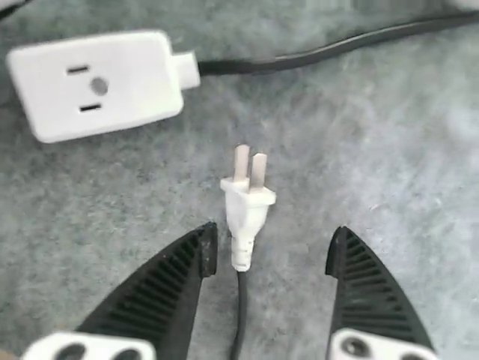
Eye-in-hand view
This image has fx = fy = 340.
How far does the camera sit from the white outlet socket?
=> 10.7 centimeters
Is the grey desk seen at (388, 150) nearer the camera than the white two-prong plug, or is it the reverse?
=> the white two-prong plug
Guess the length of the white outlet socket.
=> 5.6 centimeters
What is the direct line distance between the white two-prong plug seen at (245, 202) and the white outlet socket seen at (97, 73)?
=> 6.8 centimeters
